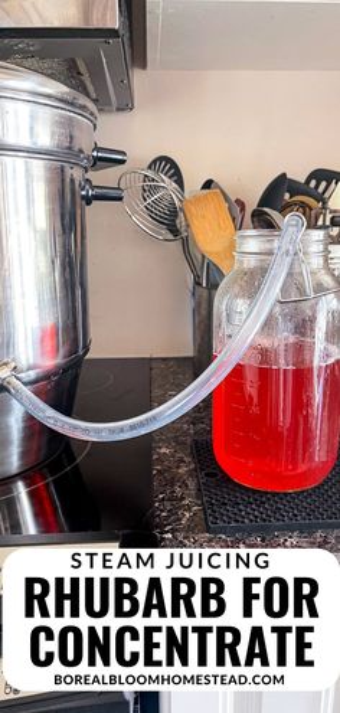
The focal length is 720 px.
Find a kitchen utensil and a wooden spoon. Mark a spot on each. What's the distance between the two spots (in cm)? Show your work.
Kitchen utensil: at (154, 212), depth ≈ 95.3 cm
Wooden spoon: at (212, 226), depth ≈ 78.7 cm
Difference across the image ≈ 8.3 cm
Depth difference = 95.3 - 78.7 = 16.6 cm
Distance = sqrt(difference across the image^2 + depth difference^2) = sqrt(8.3^2 + 16.6^2) = 18.6 cm
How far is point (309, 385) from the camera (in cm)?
65.7
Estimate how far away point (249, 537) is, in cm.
61.1
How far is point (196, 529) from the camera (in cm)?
61.7
